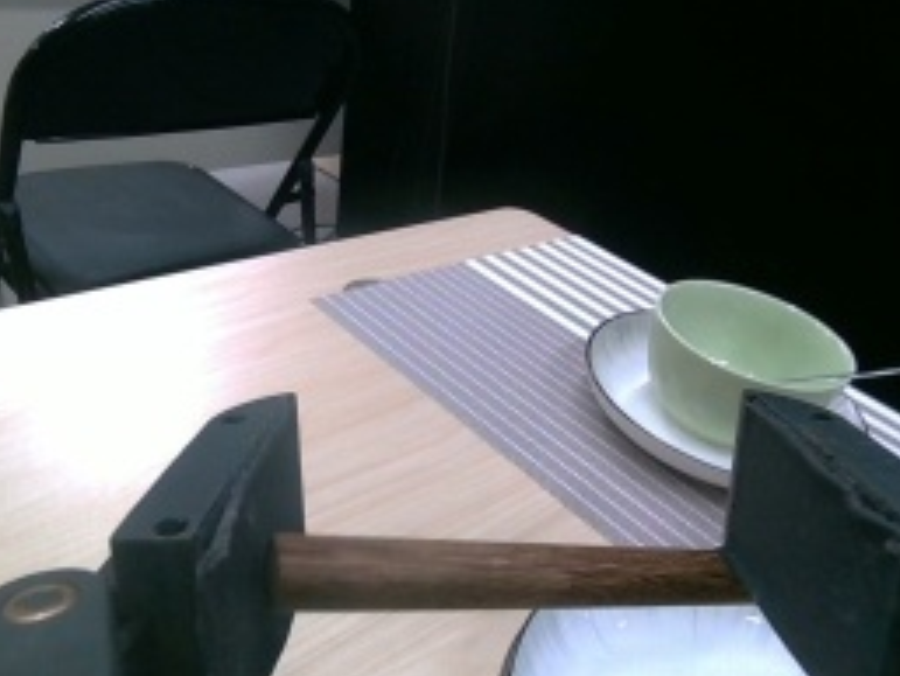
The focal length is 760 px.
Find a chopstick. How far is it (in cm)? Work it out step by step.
Position in the image: (492, 569)
Edge pixels: (274, 570), (730, 570)
Size in the image = 730 − 274 = 456 px
True size ≈ 5.8 cm
Depth = focal length × true size / size in the image = 760 × 5.8 / 456 = 9.7 cm
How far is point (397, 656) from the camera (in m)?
0.314
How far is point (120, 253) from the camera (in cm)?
98.6
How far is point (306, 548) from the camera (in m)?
0.087
